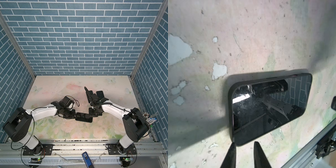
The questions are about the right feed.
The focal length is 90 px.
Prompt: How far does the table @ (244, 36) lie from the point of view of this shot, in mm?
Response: 96

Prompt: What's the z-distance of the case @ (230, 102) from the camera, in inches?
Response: 3.8

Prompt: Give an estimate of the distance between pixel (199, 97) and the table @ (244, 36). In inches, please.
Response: 2.7

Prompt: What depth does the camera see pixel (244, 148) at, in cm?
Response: 12.9

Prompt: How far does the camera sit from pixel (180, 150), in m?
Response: 0.082

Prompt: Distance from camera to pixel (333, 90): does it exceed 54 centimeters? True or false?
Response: False

